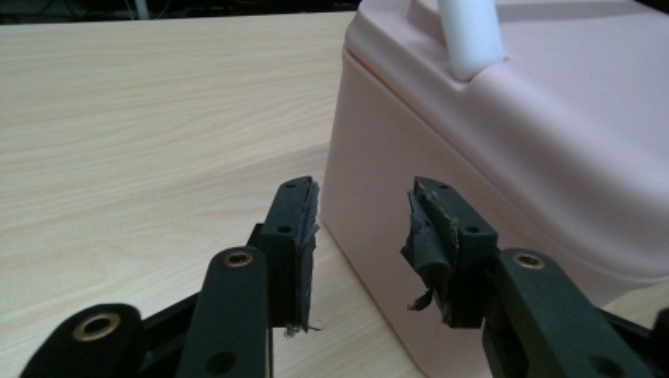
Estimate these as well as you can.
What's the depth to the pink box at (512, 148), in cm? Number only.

10.5

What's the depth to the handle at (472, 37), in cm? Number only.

11.0

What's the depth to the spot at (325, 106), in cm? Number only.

35.9

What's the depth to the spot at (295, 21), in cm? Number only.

51.4

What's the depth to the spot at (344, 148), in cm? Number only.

19.3

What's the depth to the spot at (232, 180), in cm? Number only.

26.2

